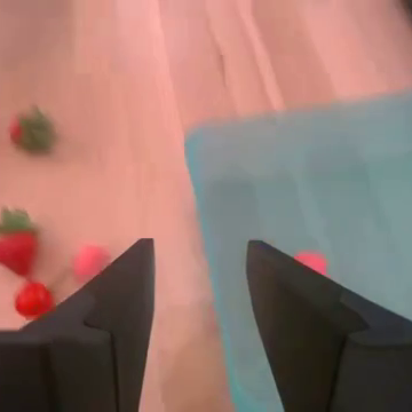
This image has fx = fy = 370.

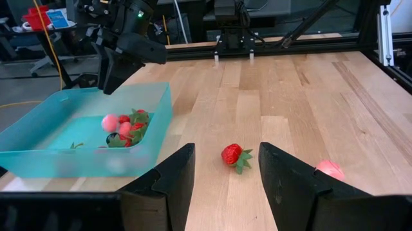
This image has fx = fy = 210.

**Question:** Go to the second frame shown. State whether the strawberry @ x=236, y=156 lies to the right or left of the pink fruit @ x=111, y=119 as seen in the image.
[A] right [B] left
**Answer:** A

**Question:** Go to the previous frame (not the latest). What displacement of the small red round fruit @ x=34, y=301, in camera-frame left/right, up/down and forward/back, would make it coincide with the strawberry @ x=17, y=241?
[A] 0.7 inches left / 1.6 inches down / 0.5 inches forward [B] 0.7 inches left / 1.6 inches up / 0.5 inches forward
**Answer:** B

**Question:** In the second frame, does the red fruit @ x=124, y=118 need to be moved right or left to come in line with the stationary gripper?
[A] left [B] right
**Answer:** B

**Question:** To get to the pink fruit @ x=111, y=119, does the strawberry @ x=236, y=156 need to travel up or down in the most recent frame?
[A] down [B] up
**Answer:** B

